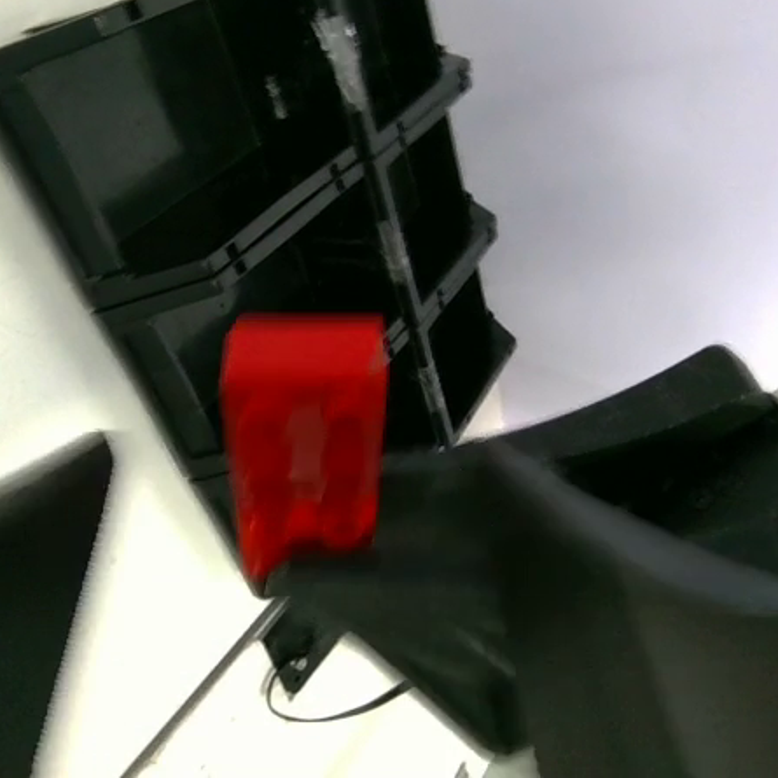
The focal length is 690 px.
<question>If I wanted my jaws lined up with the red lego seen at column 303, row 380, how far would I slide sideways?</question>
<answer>0.3 cm right</answer>
